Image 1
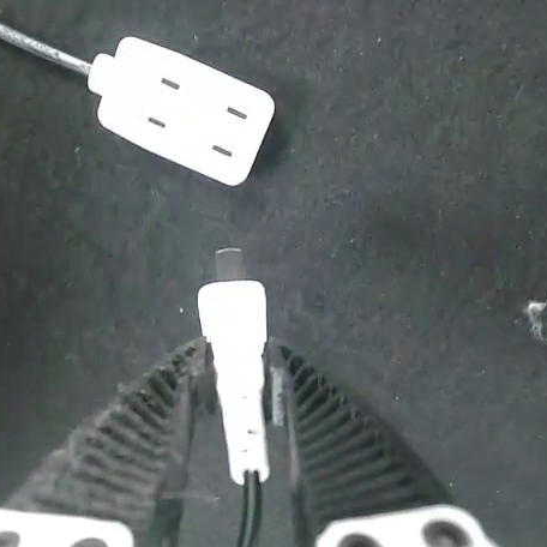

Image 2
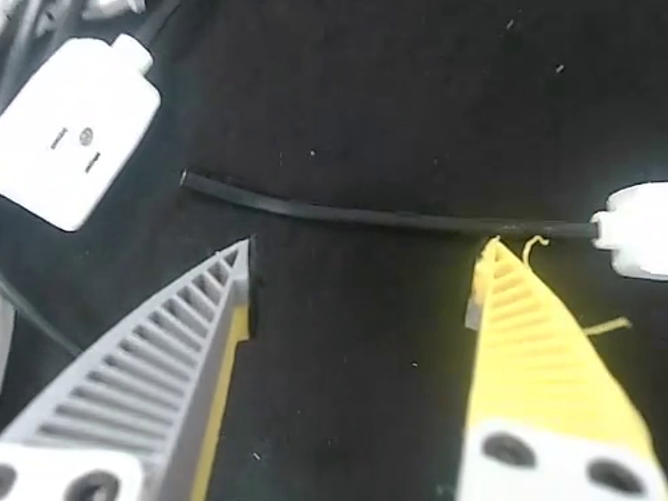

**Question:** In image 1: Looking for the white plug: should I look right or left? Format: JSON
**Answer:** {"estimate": "left"}

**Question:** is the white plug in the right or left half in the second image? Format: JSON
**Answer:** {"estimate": "left"}

